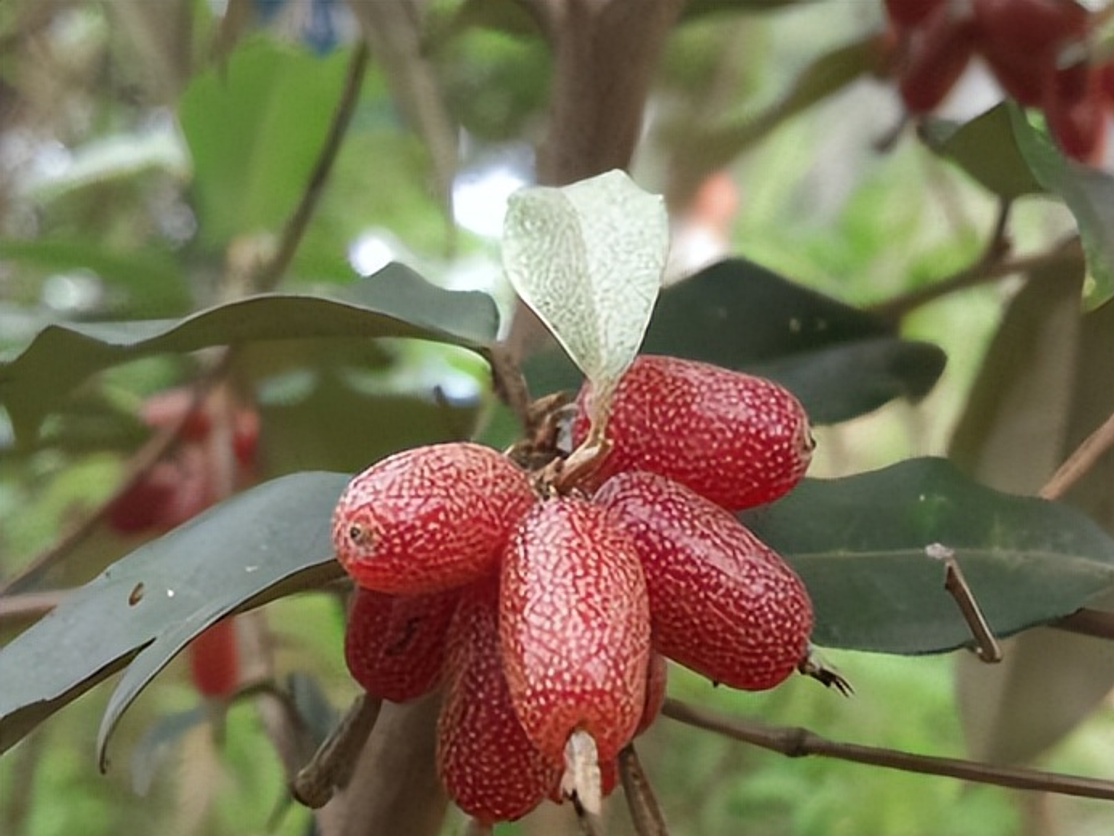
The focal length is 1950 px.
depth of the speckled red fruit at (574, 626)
Around 15.2 centimetres
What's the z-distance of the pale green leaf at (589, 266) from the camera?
Around 15.9 centimetres
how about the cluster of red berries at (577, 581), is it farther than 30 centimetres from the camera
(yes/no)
No
